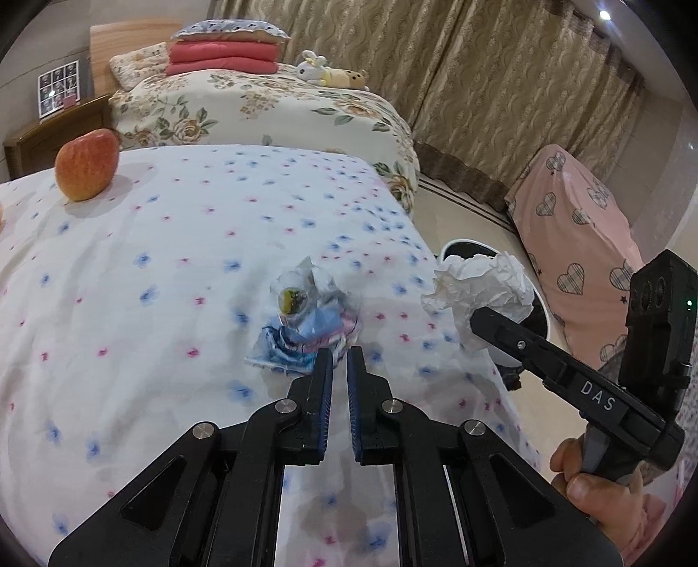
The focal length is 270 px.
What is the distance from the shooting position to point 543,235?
1358mm

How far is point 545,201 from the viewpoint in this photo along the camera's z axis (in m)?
1.361

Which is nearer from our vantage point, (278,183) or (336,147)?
(278,183)

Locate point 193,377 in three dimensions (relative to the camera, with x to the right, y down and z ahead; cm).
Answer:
(-8.3, 5.3, 13.6)

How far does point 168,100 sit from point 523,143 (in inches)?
89.80

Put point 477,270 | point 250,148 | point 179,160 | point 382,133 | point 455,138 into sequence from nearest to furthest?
point 477,270 < point 179,160 < point 250,148 < point 382,133 < point 455,138

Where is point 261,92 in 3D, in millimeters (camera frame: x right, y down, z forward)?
(-274, -708, 768)

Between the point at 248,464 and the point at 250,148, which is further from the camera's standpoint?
the point at 250,148

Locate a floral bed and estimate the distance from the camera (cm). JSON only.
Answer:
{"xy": [261, 104], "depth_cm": 77.2}

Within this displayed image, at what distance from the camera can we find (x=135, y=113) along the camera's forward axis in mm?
754

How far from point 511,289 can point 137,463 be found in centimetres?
23.8

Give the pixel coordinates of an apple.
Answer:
[87, 163]

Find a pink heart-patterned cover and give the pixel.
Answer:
(575,244)

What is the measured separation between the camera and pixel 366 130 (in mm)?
792

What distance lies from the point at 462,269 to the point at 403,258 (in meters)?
0.108

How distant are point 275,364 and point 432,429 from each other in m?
0.104

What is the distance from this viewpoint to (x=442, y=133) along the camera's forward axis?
165.0cm

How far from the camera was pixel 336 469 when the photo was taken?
0.122 meters

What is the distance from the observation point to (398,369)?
0.177 meters

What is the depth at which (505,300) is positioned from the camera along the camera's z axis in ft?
0.467
